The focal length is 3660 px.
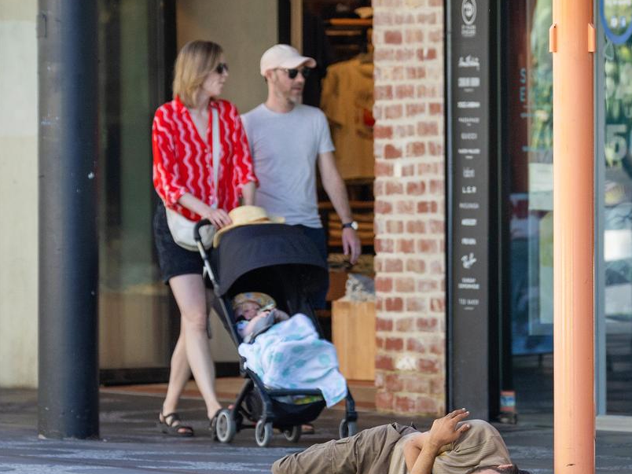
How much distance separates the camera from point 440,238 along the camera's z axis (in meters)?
21.6

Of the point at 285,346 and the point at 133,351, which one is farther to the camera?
the point at 133,351

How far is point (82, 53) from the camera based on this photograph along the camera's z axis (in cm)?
1972

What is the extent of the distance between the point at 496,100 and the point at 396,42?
82 centimetres

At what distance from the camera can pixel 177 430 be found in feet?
67.0

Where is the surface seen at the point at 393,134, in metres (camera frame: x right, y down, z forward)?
(0.46, -0.61, 21.99)

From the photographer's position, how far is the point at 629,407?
2103 centimetres

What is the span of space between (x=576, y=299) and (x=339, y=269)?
13.8 metres

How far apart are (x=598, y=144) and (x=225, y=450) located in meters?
3.39

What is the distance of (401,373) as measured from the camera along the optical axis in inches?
868

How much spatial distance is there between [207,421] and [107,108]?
4427 mm

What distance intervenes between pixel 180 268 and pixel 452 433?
6691 millimetres

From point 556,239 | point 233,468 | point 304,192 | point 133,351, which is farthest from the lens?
point 133,351

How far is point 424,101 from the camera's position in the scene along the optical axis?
2169cm

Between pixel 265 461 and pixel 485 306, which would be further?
pixel 485 306

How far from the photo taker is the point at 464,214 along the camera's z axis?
2152 cm

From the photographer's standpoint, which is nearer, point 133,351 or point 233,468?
point 233,468

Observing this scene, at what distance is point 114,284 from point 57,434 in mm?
6197

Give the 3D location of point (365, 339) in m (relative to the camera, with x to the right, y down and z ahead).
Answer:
(0.34, 0.71, 25.24)

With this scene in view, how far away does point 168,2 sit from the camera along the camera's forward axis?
26020 millimetres

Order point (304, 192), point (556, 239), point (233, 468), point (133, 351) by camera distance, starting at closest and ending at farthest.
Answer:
point (556, 239) < point (233, 468) < point (304, 192) < point (133, 351)

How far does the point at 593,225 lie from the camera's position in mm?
13509

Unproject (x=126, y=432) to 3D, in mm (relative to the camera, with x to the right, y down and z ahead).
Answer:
(-1068, 1106, 20682)
